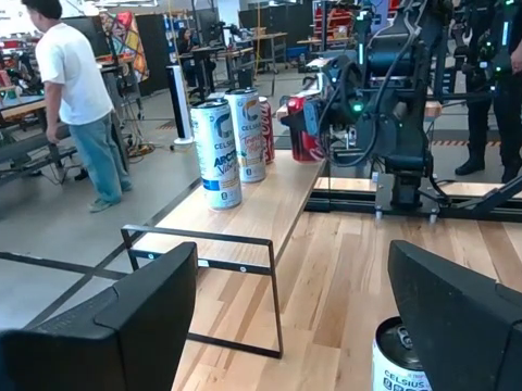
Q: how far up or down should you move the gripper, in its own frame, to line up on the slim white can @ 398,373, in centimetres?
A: 16.2 down
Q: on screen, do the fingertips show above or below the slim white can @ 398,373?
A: above
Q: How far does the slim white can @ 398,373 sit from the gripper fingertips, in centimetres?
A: 21.8
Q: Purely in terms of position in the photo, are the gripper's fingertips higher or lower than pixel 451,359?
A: higher
